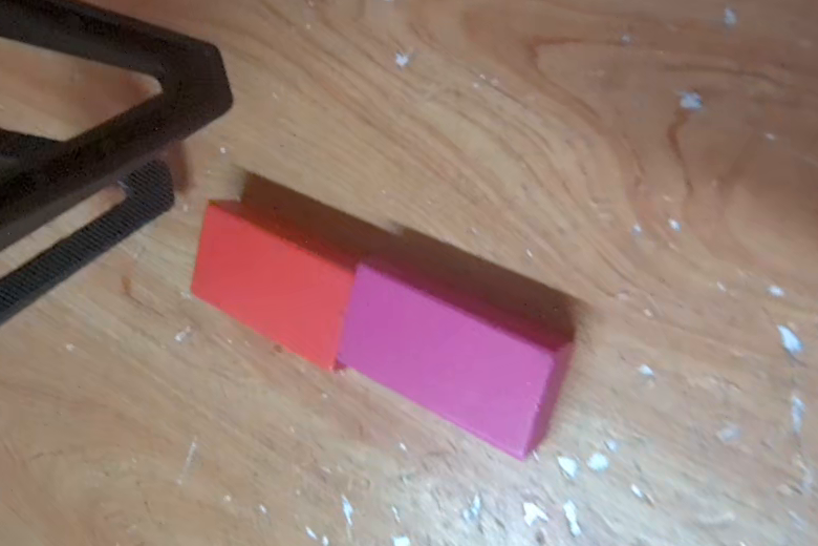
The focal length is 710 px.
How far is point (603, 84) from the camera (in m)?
0.176
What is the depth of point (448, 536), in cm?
20.7
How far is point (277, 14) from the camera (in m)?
0.227
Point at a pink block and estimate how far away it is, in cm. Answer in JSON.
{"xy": [479, 366], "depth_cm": 18.2}
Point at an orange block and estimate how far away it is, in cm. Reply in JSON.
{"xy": [277, 279], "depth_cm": 21.4}
